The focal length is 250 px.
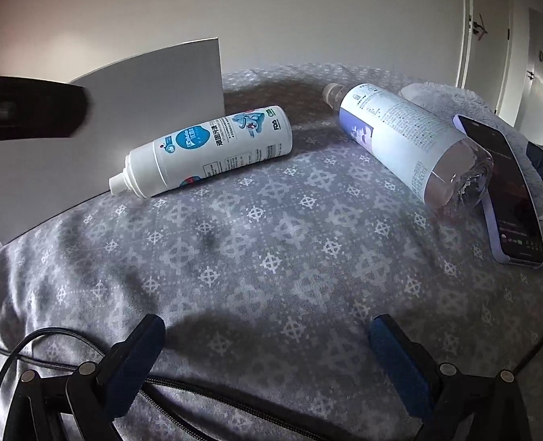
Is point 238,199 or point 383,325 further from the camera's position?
point 238,199

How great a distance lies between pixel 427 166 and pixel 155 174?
0.197 meters

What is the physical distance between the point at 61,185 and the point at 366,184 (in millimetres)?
277

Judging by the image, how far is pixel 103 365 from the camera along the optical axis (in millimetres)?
59

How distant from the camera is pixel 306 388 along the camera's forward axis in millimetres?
93

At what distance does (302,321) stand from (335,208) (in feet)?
0.280

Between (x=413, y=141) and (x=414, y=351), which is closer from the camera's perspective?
(x=414, y=351)

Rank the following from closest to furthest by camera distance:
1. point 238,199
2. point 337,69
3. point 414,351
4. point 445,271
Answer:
point 414,351, point 445,271, point 238,199, point 337,69

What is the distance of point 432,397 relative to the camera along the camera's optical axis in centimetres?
4.8

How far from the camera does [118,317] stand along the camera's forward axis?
118mm

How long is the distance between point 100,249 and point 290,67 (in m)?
0.591

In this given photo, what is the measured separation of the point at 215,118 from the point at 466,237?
9.27 inches

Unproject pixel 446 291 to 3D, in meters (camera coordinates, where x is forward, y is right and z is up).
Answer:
(0.120, 0.110, -0.041)

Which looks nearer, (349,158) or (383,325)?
(383,325)

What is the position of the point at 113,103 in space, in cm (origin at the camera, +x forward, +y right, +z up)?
(15.4, -12.8, 10.0)

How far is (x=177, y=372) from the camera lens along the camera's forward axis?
0.325ft

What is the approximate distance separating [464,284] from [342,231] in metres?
0.095

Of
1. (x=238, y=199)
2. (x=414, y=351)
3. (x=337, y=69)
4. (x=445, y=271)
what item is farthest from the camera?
(x=337, y=69)

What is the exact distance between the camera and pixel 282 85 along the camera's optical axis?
407 millimetres

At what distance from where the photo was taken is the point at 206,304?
12.5 centimetres

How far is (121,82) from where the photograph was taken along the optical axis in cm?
14.6

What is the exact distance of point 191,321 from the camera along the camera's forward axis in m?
0.118

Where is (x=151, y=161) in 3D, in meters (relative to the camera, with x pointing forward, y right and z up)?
(0.167, -0.091, 0.046)
